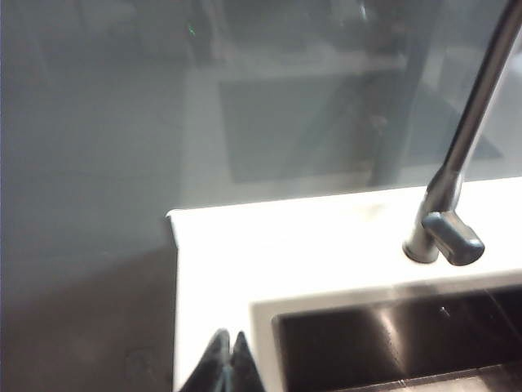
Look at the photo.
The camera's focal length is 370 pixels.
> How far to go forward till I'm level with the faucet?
296 mm forward.
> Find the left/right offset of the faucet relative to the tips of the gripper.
Probably 205 mm to the right.
